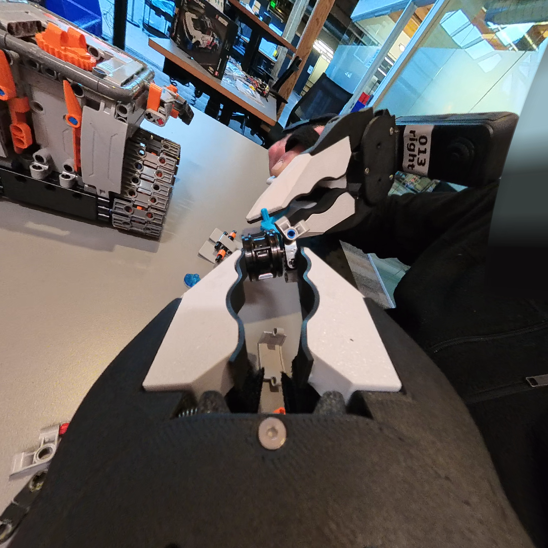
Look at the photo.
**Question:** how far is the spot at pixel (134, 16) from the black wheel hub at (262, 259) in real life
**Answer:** 6.037 m

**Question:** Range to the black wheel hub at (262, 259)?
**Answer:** 0.131 m

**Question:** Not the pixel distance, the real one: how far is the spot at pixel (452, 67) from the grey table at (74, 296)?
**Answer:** 4.346 m

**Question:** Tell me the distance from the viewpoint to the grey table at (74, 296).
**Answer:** 0.162 m

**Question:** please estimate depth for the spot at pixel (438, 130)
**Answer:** 0.172 m

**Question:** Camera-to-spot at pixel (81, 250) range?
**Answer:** 0.187 m

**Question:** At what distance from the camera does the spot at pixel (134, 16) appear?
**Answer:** 3.779 m

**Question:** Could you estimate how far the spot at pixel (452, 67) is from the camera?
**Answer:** 2.812 m

